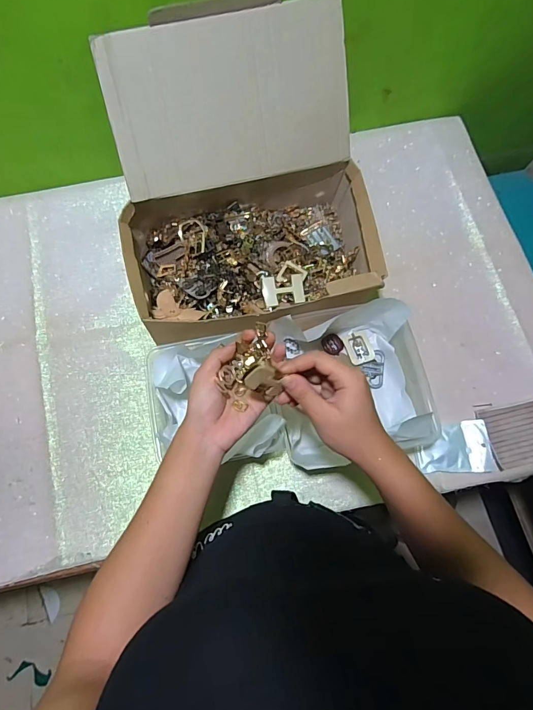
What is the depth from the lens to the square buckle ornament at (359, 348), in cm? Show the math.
Opposite edges: (350, 333), (365, 363)
Actual size across the line of sight ≈ 5.0 cm
Size in pixels = √((365 - 350)² + (363 - 333)²) = 34 px
Focal length ≈ 390 px
Depth = focal length · actual size / size in pixels = 390 · 5.0 / 34 = 57.4 cm
